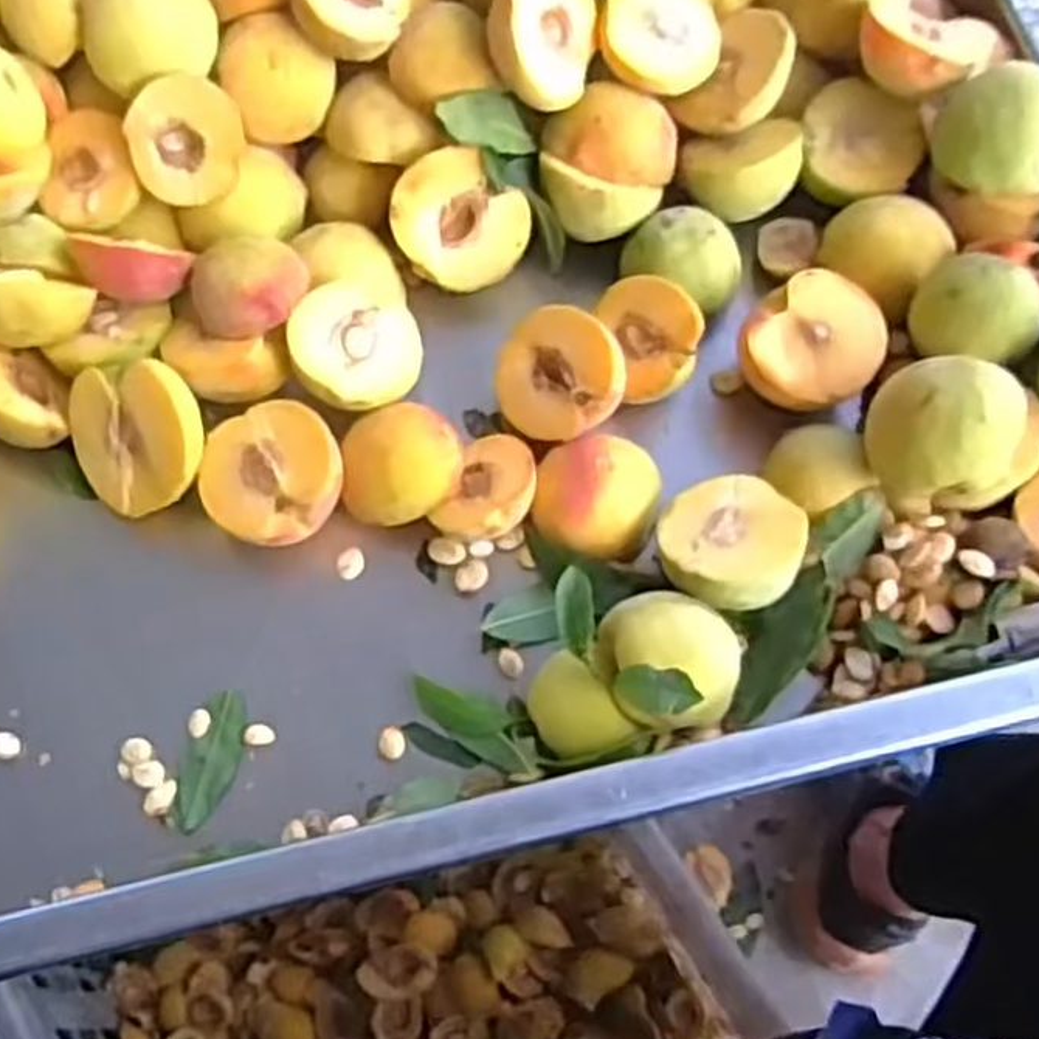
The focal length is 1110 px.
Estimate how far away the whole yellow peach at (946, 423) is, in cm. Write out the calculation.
Edges: (860, 432), (1027, 432)
Real size ≈ 7.2 cm
Size in the image = 1027 - 860 = 167 px
Distance from the camera = focal length × real size / size in the image = 1110 × 7.2 / 167 = 47.9 cm
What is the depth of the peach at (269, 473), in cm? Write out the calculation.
Edges: (270, 399), (269, 549)
Real size ≈ 6.9 cm
Size in the image = √((270 - 269)² + (549 - 399)²) = 150 px
Distance from the camera = focal length × real size / size in the image = 1110 × 6.9 / 150 = 51.1 cm
